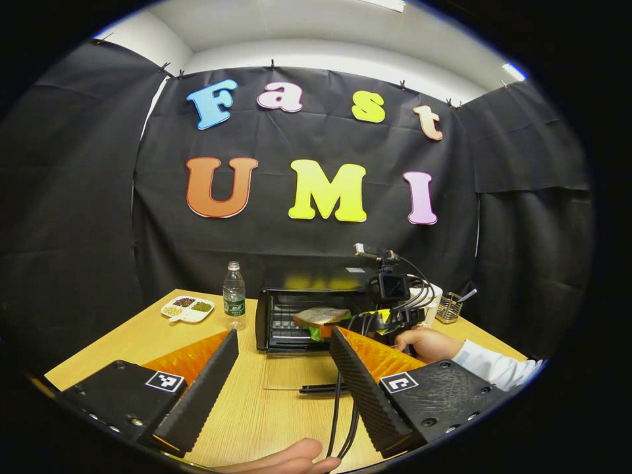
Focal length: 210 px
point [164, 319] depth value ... 450 millimetres
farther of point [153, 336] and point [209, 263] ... point [209, 263]
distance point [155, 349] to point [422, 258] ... 1082 millimetres
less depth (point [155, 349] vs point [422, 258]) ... point [155, 349]
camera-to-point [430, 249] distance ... 911 millimetres
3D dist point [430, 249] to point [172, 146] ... 1317 millimetres
